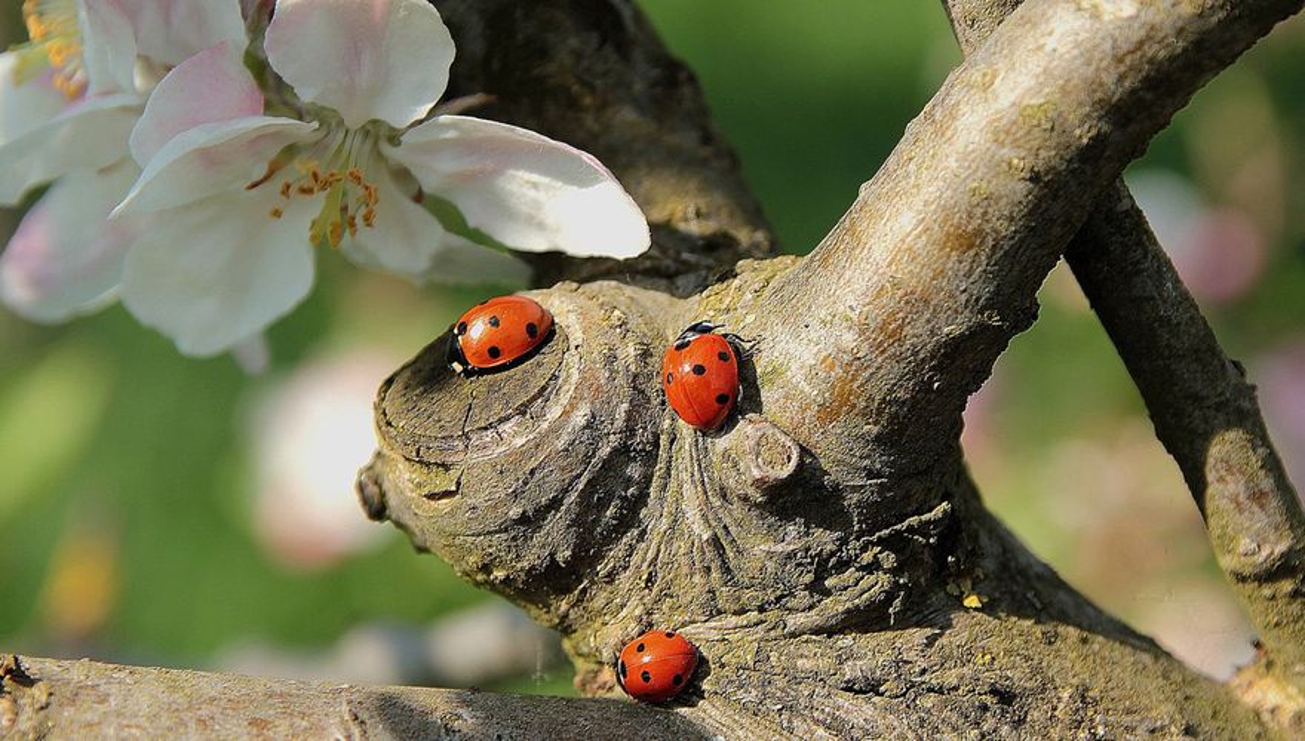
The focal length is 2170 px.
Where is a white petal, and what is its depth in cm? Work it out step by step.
Location: (525, 187)
Edge pixels: (401, 140), (647, 237)
Apparent size = √((647 - 401)² + (237 - 140)²) = 264 px
True size ≈ 1.9 cm
Distance from the camera = focal length × true size / apparent size = 2170 × 1.9 / 264 = 15.6 cm
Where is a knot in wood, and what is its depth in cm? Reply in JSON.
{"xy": [760, 458], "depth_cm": 14.2}
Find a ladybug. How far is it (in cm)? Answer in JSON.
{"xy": [702, 375], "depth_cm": 14.0}
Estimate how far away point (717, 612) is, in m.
0.148
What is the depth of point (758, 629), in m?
0.147
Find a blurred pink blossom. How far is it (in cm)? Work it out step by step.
Location: (316, 460)
Edge pixels: (298, 566), (332, 357)
Apparent size = √((332 - 298)² + (566 - 357)²) = 212 px
True size ≈ 3.1 cm
Distance from the camera = focal length × true size / apparent size = 2170 × 3.1 / 212 = 31.7 cm
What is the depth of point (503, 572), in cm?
14.9
